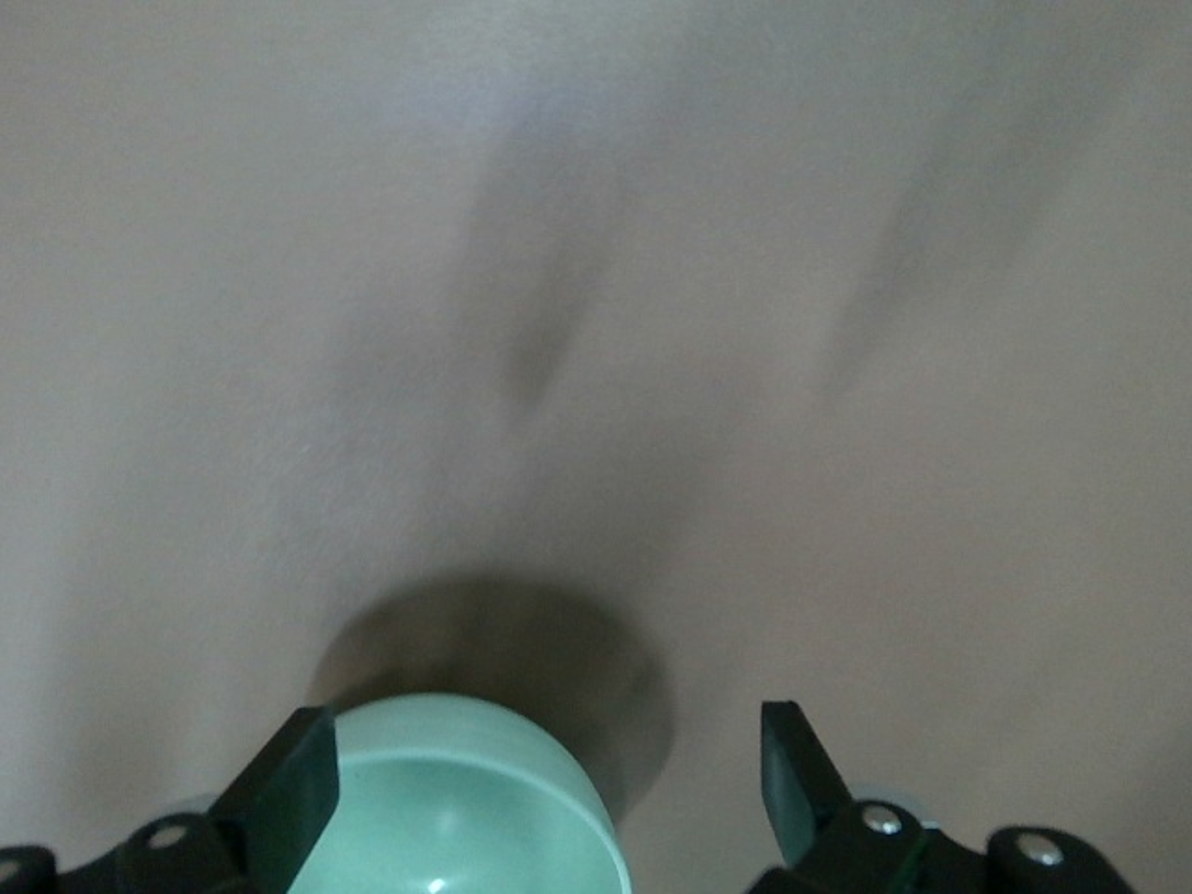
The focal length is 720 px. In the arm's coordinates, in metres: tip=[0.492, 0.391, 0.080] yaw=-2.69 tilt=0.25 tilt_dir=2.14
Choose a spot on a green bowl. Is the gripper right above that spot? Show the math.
Green bowl: at (460, 796)
Where the gripper would land: (557, 541)
Error right in the picture ≈ -0.036 m
Error up in the picture ≈ -0.091 m
Picture right, in the arm's axes = (cos(yaw), sin(yaw)) = (cos(-2.69), sin(-2.69)) = (-0.900, -0.436)
Picture up, in the arm's axes = (-sin(yaw), cos(yaw)) = (0.436, -0.900)
Move = error right × picture right + error up × picture up = -0.036 × (-0.900, -0.436) + (-0.091) × (0.436, -0.900) = (-0.007, 0.098) m
New position = tip + move = (0.492, 0.391) + (-0.007, 0.098) = (0.485, 0.489) m
Length of the move = √((-0.007)² + 0.098²) = 0.098 m
Lined up (within 0.02 m)? 0.098 ≥ 0.02, so no
